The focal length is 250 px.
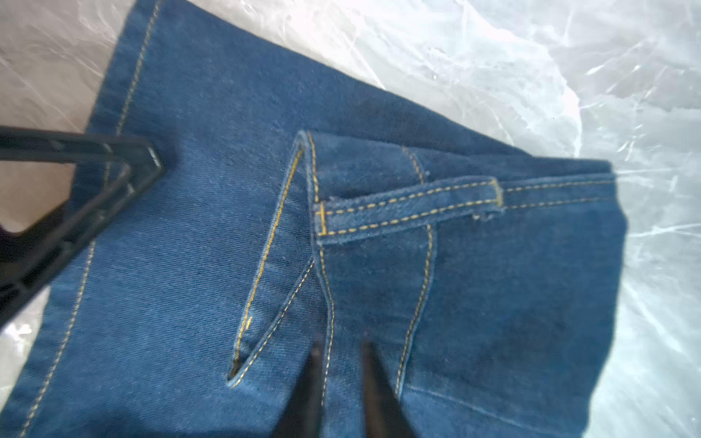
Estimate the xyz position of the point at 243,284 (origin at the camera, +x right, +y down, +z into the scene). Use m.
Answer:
(-0.052, 0.035, 0.129)

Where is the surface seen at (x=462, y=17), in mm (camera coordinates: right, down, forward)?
(78, -117, 159)

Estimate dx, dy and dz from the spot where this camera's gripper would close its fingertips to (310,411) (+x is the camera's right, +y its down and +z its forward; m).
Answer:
(-0.007, -0.003, -0.031)

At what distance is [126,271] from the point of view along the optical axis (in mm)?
123

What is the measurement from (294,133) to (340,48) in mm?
64

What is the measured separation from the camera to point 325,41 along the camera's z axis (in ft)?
0.51

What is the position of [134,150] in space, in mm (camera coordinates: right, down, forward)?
(-86, -24, 101)

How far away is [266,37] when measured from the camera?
0.15 m

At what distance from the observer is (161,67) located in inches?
5.42

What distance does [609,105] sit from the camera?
0.522ft

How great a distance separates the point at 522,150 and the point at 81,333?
264mm

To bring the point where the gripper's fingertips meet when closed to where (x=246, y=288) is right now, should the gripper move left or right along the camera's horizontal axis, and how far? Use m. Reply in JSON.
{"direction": "left", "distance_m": 0.049}

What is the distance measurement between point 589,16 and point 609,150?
0.08m

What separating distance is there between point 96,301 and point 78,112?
0.359 ft

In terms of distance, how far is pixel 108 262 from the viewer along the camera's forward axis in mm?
123

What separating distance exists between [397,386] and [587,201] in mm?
149

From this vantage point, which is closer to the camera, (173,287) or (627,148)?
(173,287)

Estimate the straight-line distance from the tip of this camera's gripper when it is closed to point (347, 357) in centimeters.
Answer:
4.9

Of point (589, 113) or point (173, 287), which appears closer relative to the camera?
point (173, 287)

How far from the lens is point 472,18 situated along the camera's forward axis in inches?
6.25

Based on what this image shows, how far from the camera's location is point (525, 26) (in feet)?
0.52

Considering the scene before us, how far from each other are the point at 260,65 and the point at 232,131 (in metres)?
0.04

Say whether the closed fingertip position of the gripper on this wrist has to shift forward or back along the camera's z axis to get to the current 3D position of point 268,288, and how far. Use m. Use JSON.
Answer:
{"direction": "forward", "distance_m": 0.037}

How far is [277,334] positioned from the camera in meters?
0.13
